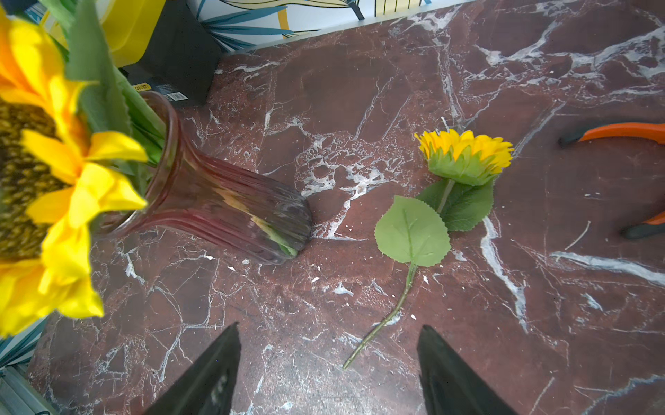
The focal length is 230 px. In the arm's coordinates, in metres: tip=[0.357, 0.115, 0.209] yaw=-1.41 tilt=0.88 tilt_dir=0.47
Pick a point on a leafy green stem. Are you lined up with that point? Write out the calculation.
Leafy green stem: at (370, 336)
Spot straight below the gripper: (386, 313)
Gap right in the image: about -0.019 m
Gap up in the image: about -0.023 m
Image right, in the arm's axes = (cos(yaw), sin(yaw)) = (cos(-1.41), sin(-1.41)) = (0.160, -0.987)
Image up, in the arm's axes = (-sin(yaw), cos(yaw)) = (0.987, 0.160)
Move = gap right * image right + gap up * image up = -0.019 * (0.160, -0.987) + (-0.023) * (0.987, 0.160) = (-0.026, 0.015) m
Target = tip + move = (0.357, 0.115) + (-0.026, 0.015) = (0.331, 0.130) m
Length of the move = sqrt((-0.026)^2 + 0.015^2) = 0.030 m
Lined up (within 0.02 m)? 0.030 >= 0.02, so no
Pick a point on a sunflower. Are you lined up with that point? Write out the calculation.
Sunflower: at (467, 159)
Spot straight below the gripper: (386, 313)
Gap right in the image: about 0.096 m
Gap up in the image: about 0.132 m
Image right, in the arm's axes = (cos(yaw), sin(yaw)) = (cos(-1.41), sin(-1.41)) = (0.160, -0.987)
Image up, in the arm's axes = (-sin(yaw), cos(yaw)) = (0.987, 0.160)
Move = gap right * image right + gap up * image up = 0.096 * (0.160, -0.987) + 0.132 * (0.987, 0.160) = (0.146, -0.074) m
Target = tip + move = (0.357, 0.115) + (0.146, -0.074) = (0.503, 0.041) m
Length of the move = sqrt(0.146^2 + (-0.074)^2) = 0.164 m
Lined up (within 0.02 m)? 0.164 >= 0.02, so no
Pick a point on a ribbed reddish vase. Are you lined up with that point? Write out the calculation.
Ribbed reddish vase: at (209, 199)
Spot straight below the gripper: (386, 313)
Gap right in the image: about -0.114 m
Gap up in the image: about 0.083 m
Image right, in the arm's axes = (cos(yaw), sin(yaw)) = (cos(-1.41), sin(-1.41)) = (0.160, -0.987)
Image up, in the arm's axes = (-sin(yaw), cos(yaw)) = (0.987, 0.160)
Move = gap right * image right + gap up * image up = -0.114 * (0.160, -0.987) + 0.083 * (0.987, 0.160) = (0.064, 0.126) m
Target = tip + move = (0.357, 0.115) + (0.064, 0.126) = (0.421, 0.241) m
Length of the move = sqrt(0.064^2 + 0.126^2) = 0.141 m
Lined up (within 0.02 m)? 0.141 >= 0.02, so no
